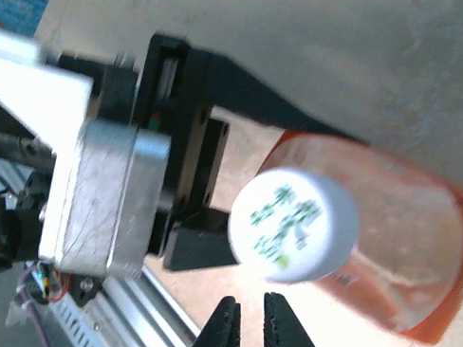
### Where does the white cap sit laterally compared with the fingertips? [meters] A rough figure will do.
Right by 0.01 m.

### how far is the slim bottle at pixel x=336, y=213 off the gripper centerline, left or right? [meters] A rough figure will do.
Right by 0.02 m.

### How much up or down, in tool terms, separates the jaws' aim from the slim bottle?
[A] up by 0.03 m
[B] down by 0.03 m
A

